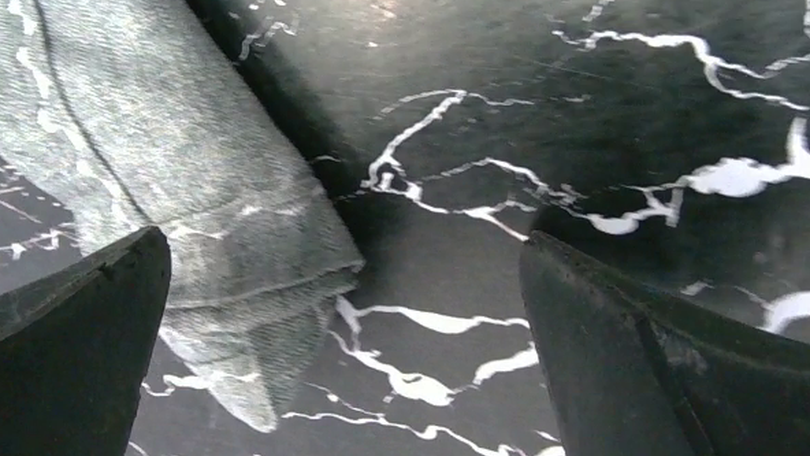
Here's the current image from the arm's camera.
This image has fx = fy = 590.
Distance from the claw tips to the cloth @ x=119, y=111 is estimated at 7 centimetres.
